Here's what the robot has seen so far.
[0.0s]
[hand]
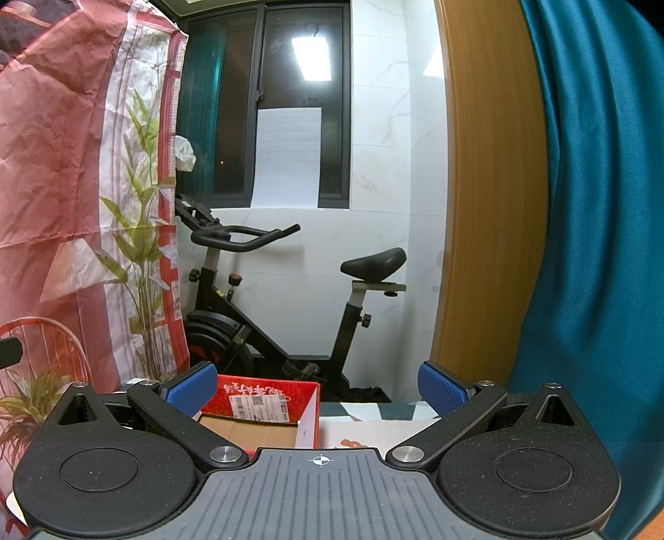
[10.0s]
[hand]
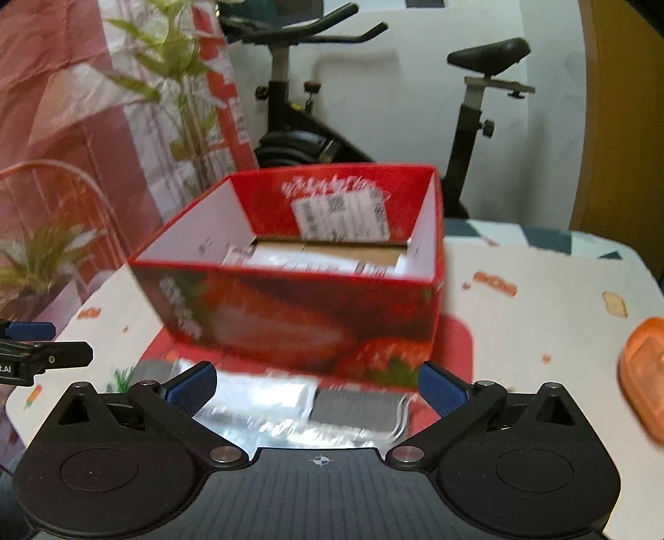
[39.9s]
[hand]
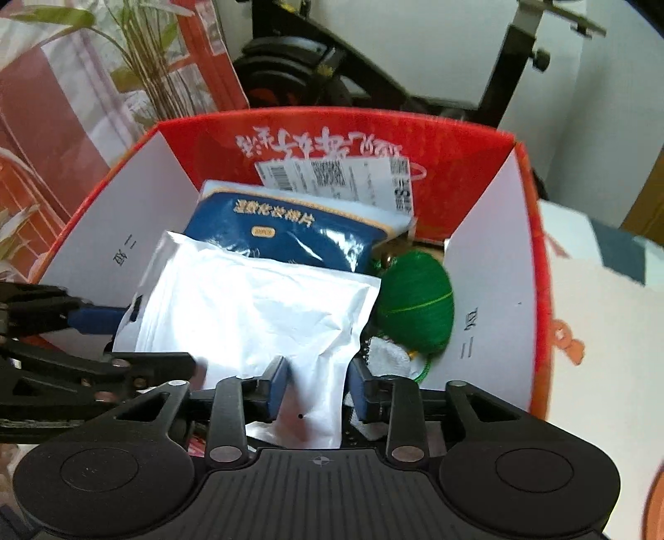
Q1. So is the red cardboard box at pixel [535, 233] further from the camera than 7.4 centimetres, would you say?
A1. Yes

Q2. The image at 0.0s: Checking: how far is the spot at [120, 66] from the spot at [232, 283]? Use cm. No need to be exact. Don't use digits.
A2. Eighty-eight centimetres

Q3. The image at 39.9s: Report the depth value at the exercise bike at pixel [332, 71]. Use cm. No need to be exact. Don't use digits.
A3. Sixty centimetres

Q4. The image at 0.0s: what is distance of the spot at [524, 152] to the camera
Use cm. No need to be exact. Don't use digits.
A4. Sixty-six centimetres

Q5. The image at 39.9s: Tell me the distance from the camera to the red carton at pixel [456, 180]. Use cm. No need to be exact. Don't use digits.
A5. Nineteen centimetres

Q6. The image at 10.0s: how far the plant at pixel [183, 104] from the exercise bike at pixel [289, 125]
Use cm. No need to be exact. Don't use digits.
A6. Thirty-nine centimetres

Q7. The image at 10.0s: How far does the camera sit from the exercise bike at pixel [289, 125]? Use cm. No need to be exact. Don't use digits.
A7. Ninety centimetres

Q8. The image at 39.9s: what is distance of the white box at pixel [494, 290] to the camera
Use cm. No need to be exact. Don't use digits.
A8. Fourteen centimetres

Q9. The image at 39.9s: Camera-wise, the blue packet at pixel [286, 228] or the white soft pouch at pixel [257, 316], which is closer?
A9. The white soft pouch

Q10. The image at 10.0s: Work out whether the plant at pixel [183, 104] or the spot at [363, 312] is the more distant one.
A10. The plant at pixel [183, 104]

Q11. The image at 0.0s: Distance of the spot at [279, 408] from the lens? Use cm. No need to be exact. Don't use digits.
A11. Sixty-six centimetres

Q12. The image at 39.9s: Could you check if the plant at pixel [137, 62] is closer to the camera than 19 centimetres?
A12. No

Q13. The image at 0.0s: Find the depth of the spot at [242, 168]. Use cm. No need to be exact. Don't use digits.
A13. One hundred fifty centimetres

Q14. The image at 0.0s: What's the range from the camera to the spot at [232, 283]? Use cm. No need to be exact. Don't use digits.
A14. One hundred seventeen centimetres

